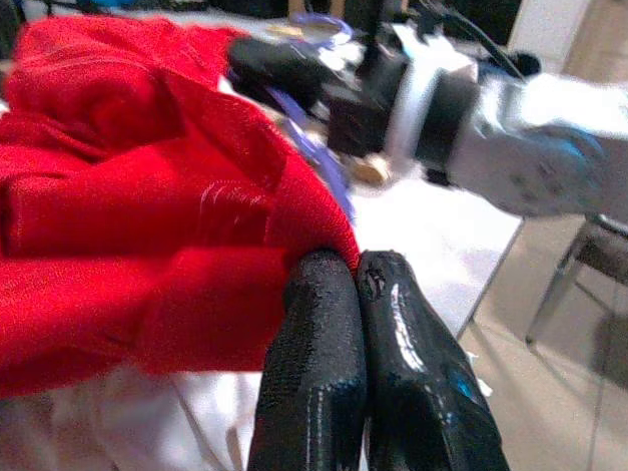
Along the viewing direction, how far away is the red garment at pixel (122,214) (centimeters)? Approx. 12.3 centimeters.
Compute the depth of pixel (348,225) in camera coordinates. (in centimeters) Approx. 9.2 centimeters.
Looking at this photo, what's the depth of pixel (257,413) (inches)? Approx. 2.3 inches.
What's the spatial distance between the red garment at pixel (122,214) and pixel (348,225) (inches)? Approx. 2.9 inches.
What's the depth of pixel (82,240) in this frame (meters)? Approx. 0.128 meters.
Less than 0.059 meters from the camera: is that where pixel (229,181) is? Nope.
